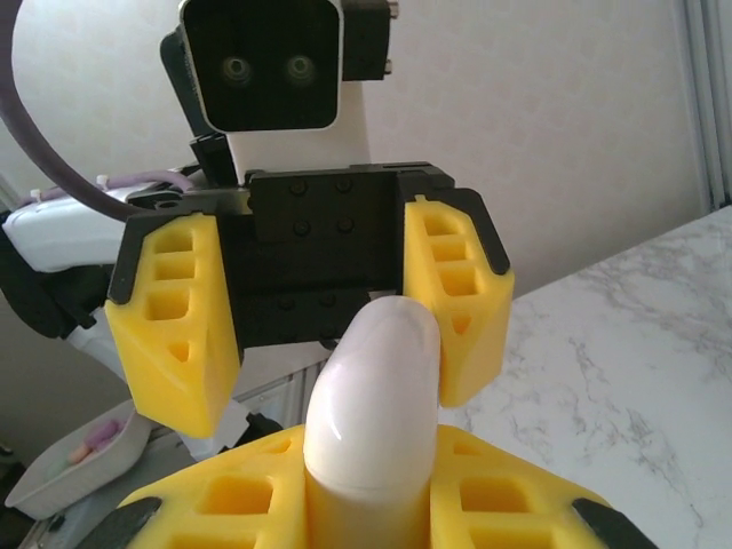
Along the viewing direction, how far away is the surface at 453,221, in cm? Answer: 14.0 centimeters
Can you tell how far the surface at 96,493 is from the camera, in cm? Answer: 77.4 centimeters
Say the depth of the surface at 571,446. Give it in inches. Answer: 18.6 inches
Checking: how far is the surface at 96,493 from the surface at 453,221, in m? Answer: 0.894 meters
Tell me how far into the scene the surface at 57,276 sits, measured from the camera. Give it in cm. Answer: 41.2 centimeters
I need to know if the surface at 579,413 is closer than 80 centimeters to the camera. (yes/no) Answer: Yes
